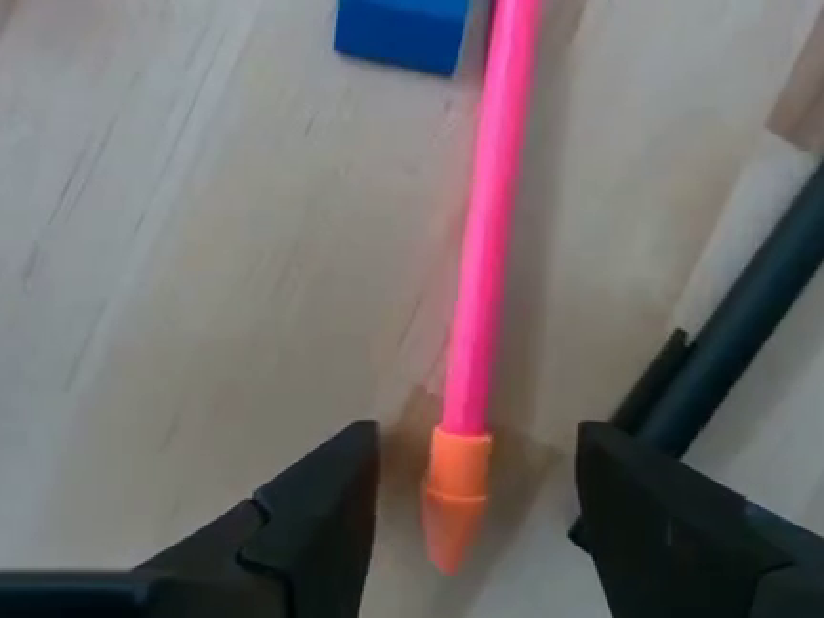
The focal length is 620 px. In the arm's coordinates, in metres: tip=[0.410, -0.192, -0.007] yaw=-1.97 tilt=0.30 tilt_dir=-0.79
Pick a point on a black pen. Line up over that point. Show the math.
Black pen: pixel (809, 226)
Going straight down, the gripper lands at: (488, 453)
Offset right in the picture ≈ 0.058 m
Offset up in the picture ≈ 0.041 m
Picture right, in the arm's axes = (cos(yaw), sin(yaw)) = (cos(-1.97), sin(-1.97)) = (-0.389, -0.921)
Picture up, in the arm's axes = (-sin(yaw), cos(yaw)) = (0.921, -0.389)
Move = offset right × picture right + offset up × picture up = 0.058 × (-0.389, -0.921) + 0.041 × (0.921, -0.389) = (0.015, -0.069) m
Goal = tip + move = (0.410, -0.192) + (0.015, -0.069) = (0.425, -0.261) m
Length of the move = √(0.015² + (-0.069)²) = 0.071 m
Lined up to begin with (within 0.02 m)? 0.071 ≥ 0.02, so no
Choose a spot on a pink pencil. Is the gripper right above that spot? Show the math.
Pink pencil: pixel (479, 264)
Going straight down, the gripper lands at: (488, 453)
Offset right in the picture ≈ -0.002 m
Offset up in the picture ≈ 0.034 m
Picture right, in the arm's axes = (cos(yaw), sin(yaw)) = (cos(-1.97), sin(-1.97)) = (-0.389, -0.921)
Picture up, in the arm's axes = (-sin(yaw), cos(yaw)) = (0.921, -0.389)
Move = offset right × picture right + offset up × picture up = -0.002 × (-0.389, -0.921) + 0.034 × (0.921, -0.389) = (0.032, -0.011) m
Goal = tip + move = (0.410, -0.192) + (0.032, -0.011) = (0.442, -0.203) m
Length of the move = √(0.032² + (-0.011)²) = 0.034 m
Lined up (within 0.02 m)? 0.034 ≥ 0.02, so no
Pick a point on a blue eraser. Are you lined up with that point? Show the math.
Blue eraser: pixel (401, 29)
Going straight down, the gripper lands at: (488, 453)
Offset right in the picture ≈ -0.015 m
Offset up in the picture ≈ 0.072 m
Picture right, in the arm's axes = (cos(yaw), sin(yaw)) = (cos(-1.97), sin(-1.97)) = (-0.389, -0.921)
Picture up, in the arm's axes = (-sin(yaw), cos(yaw)) = (0.921, -0.389)
Move = offset right × picture right + offset up × picture up = -0.015 × (-0.389, -0.921) + 0.072 × (0.921, -0.389) = (0.072, -0.014) m
Goal = tip + move = (0.410, -0.192) + (0.072, -0.014) = (0.482, -0.206) m
Length of the move = √(0.072² + (-0.014)²) = 0.073 m
Lined up (within 0.02 m)? 0.073 ≥ 0.02, so no
